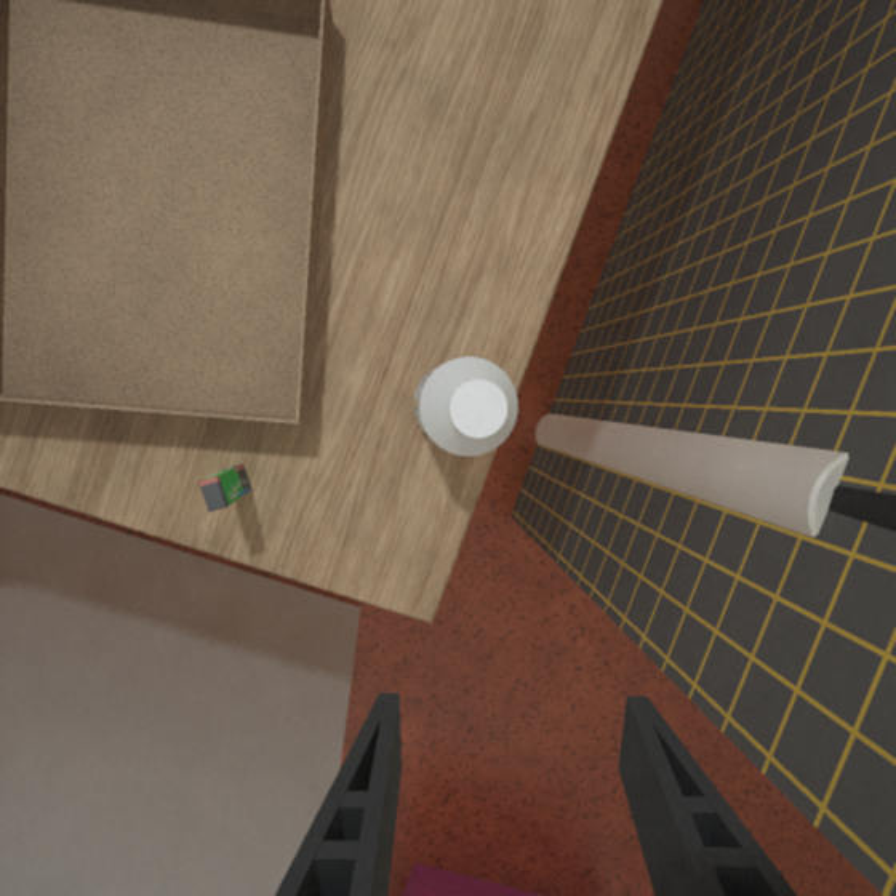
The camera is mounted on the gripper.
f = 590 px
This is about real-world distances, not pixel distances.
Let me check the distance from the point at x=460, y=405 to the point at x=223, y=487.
155 mm
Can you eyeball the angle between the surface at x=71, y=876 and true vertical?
0 deg
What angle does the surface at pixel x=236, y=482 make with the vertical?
0 deg
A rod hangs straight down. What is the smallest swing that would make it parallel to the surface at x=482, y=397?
90 deg
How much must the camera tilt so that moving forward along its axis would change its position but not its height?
82 deg
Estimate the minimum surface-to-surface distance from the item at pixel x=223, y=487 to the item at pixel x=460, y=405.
124 mm
